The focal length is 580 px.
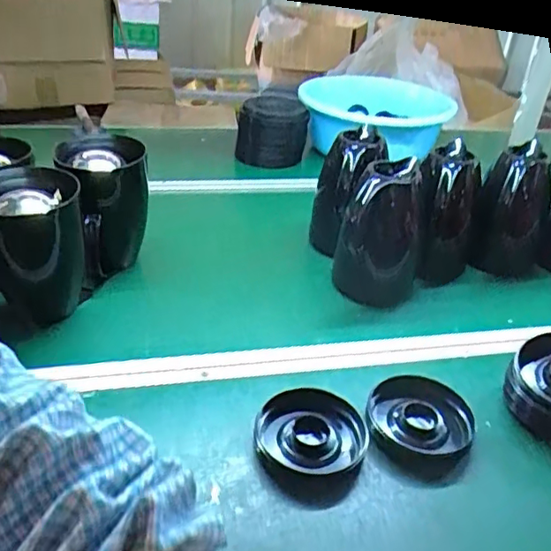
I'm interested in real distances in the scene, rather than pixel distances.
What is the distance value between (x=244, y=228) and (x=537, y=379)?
58.6 cm

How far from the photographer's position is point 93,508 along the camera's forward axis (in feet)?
0.710

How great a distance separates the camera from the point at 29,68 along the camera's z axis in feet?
4.983

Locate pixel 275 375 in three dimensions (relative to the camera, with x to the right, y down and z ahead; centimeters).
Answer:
(-0.1, 12.7, 73.3)

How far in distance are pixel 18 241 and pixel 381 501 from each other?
543mm

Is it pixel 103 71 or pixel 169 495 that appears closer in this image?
pixel 169 495

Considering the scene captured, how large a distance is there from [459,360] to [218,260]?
1.523 ft

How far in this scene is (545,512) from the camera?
0.604m

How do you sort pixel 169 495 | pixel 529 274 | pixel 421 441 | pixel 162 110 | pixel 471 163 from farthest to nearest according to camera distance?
pixel 162 110
pixel 529 274
pixel 471 163
pixel 421 441
pixel 169 495

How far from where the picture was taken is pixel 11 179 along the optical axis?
0.753 meters

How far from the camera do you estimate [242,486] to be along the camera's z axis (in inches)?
23.61

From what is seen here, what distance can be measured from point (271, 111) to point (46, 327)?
69.4 cm

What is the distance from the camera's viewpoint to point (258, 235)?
3.611 feet

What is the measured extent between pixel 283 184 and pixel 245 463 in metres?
0.700

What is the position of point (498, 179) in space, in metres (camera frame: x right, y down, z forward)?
(0.374, -0.161, 0.970)

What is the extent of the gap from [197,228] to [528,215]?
0.586 m

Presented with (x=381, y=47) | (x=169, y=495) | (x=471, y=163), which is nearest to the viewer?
(x=169, y=495)

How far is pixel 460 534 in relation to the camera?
57.1 cm

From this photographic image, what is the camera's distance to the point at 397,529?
576 mm

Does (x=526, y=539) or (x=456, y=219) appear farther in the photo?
(x=456, y=219)

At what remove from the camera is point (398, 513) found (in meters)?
0.591

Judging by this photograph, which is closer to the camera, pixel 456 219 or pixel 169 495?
pixel 169 495

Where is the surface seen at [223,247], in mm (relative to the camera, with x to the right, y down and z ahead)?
(-96, -52, 1075)
